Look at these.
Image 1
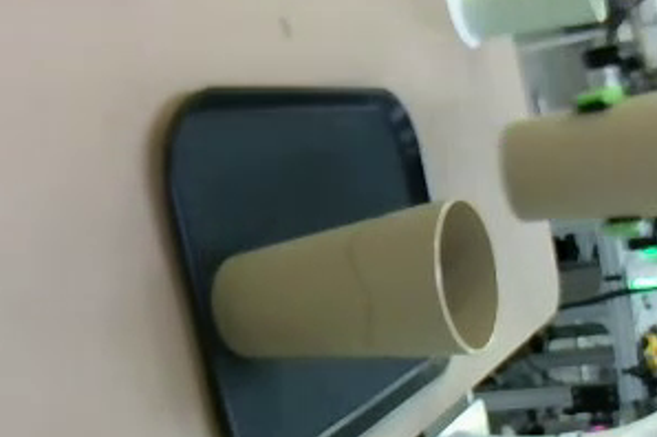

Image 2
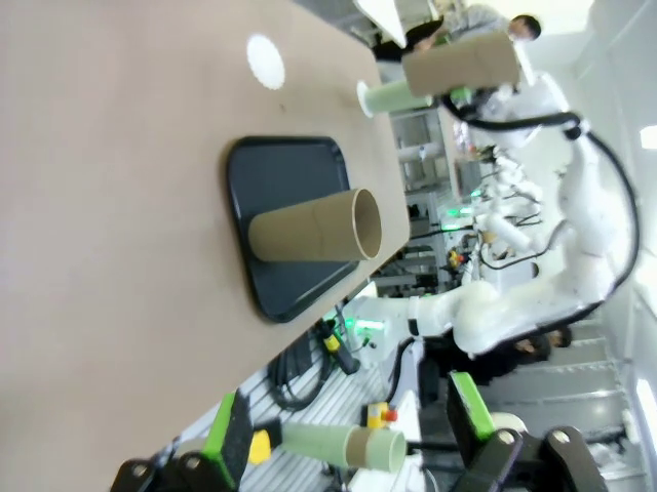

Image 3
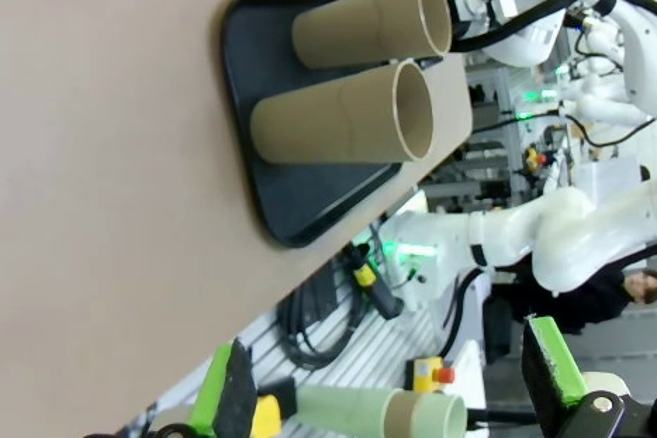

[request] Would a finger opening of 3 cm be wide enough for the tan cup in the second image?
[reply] no
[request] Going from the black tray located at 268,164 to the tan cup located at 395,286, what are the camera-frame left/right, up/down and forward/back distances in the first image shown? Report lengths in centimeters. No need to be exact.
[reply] right by 9 cm; down by 9 cm; back by 14 cm
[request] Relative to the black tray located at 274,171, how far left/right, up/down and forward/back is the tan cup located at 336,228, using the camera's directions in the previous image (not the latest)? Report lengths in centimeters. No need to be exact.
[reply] right by 9 cm; down by 9 cm; back by 14 cm
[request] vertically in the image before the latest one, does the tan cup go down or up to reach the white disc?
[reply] up
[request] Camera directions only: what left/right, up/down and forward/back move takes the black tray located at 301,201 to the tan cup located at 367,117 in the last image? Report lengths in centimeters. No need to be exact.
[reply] right by 7 cm; up by 8 cm; back by 14 cm
